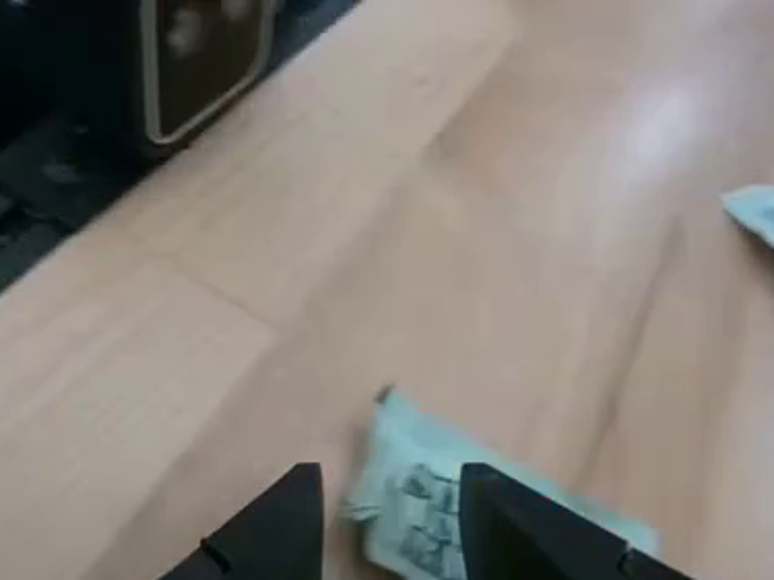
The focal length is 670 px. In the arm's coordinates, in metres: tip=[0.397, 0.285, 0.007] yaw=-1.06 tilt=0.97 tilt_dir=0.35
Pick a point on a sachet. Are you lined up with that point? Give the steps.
Sachet: pixel (434, 517)
Going straight down, the gripper lands at: (379, 502)
Error right in the image ≈ 0.009 m
Error up in the image ≈ -0.002 m
Image right, in the arm's axes = (cos(yaw), sin(yaw)) = (cos(-1.06), sin(-1.06)) = (0.489, -0.872)
Image up, in the arm's axes = (-sin(yaw), cos(yaw)) = (0.872, 0.489)
Move = error right × image right + error up × image up = 0.009 × (0.489, -0.872) + (-0.002) × (0.872, 0.489) = (0.003, -0.009) m
New position = tip + move = (0.397, 0.285) + (0.003, -0.009) = (0.400, 0.276) m
Length of the move = √(0.003² + (-0.009)²) = 0.009 m
Lined up (within 0.02 m)? 0.009 < 0.02, so yes
